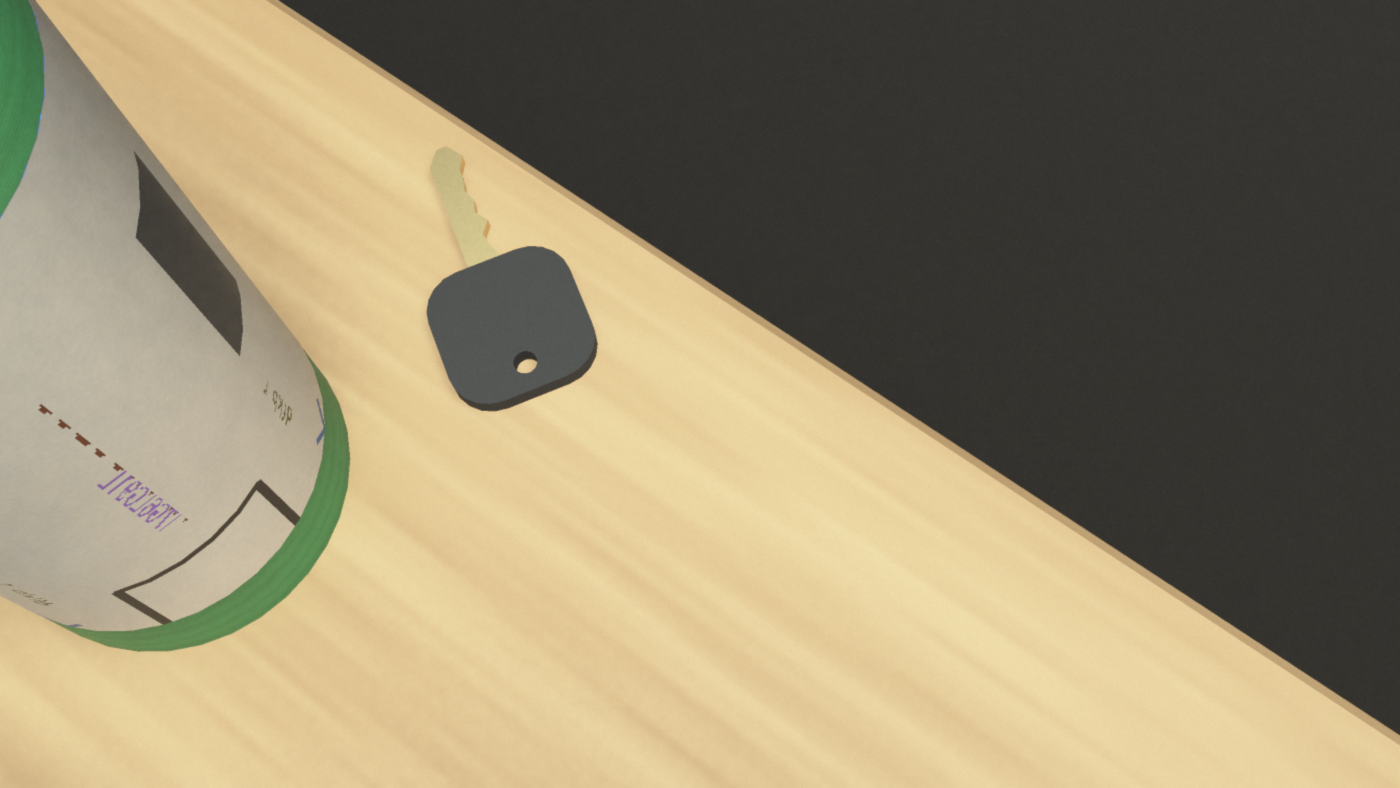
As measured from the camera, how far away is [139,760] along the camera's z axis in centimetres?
24.6

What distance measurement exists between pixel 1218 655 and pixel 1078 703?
0.02 m

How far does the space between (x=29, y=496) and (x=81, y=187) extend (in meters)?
0.04

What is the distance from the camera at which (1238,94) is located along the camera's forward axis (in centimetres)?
43.4

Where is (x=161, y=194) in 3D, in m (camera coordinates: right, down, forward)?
(-0.065, -0.024, 0.189)

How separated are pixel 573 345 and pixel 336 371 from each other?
0.136ft

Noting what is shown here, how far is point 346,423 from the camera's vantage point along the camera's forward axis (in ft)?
0.87

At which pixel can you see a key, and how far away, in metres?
(504, 310), 0.266 metres

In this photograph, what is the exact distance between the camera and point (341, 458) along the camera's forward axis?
10.12 inches

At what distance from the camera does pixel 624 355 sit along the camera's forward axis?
26.6 cm

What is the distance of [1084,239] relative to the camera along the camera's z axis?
1.811 feet

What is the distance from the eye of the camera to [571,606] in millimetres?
250

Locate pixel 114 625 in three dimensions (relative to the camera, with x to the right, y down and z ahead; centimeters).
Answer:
(-8.7, 3.5, 23.5)

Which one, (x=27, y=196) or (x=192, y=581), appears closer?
(x=27, y=196)

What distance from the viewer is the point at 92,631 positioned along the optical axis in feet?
0.79

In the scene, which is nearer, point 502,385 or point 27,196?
point 27,196

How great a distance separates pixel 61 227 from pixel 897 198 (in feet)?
1.58

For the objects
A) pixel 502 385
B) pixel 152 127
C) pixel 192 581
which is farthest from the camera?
pixel 152 127
